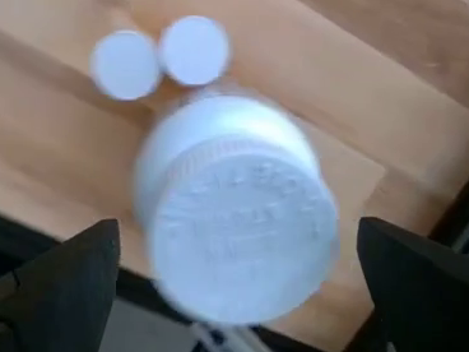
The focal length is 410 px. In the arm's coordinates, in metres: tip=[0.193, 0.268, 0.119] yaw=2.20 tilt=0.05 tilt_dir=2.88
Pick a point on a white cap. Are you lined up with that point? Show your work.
White cap: pixel (125, 68)
Going straight down, the gripper lands at: (217, 121)
Offset right in the image ≈ -0.039 m
Offset up in the image ≈ 0.036 m
Image right, in the arm's axes = (cos(yaw), sin(yaw)) = (cos(2.20), sin(2.20)) = (-0.589, 0.808)
Image up, in the arm's axes = (-sin(yaw), cos(yaw)) = (-0.808, -0.589)
Move = offset right × image right + offset up × image up = -0.039 × (-0.589, 0.808) + 0.036 × (-0.808, -0.589) = (-0.006, -0.053) m
Goal = tip + move = (0.193, 0.268) + (-0.006, -0.053) = (0.187, 0.215) m
Distance to move = √((-0.006)² + (-0.053)²) = 0.053 m
Lined up (within 0.02 m)? 0.053 ≥ 0.02, so no
